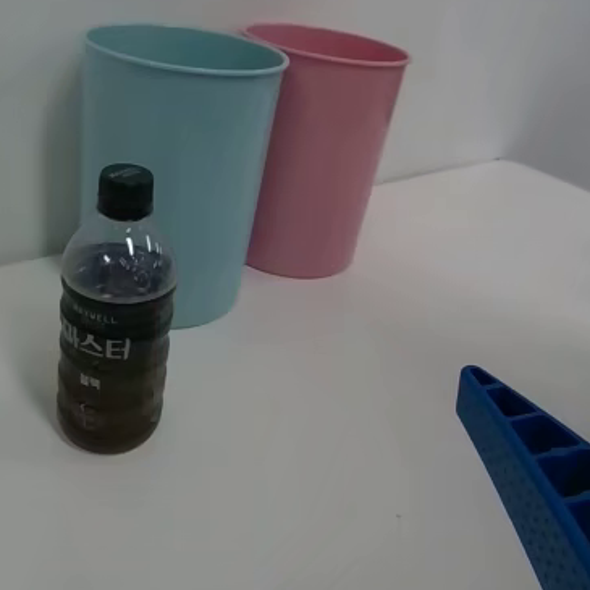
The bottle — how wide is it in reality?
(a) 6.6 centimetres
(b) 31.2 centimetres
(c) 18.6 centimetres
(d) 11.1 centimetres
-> a
